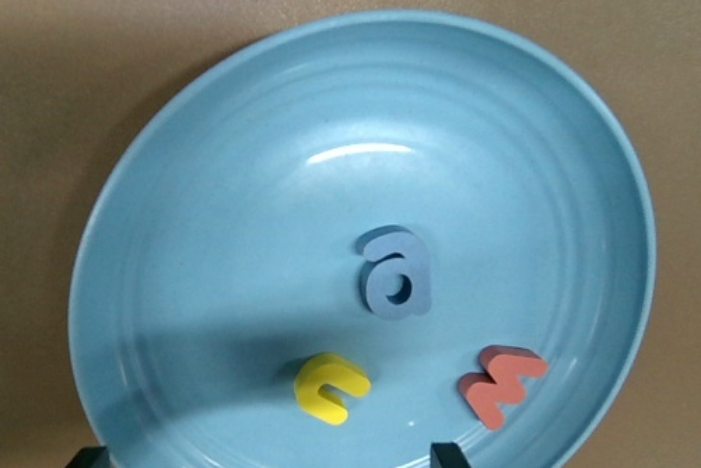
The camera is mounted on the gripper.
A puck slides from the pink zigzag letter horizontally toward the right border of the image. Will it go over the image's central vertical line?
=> no
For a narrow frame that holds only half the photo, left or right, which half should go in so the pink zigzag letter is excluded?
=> left
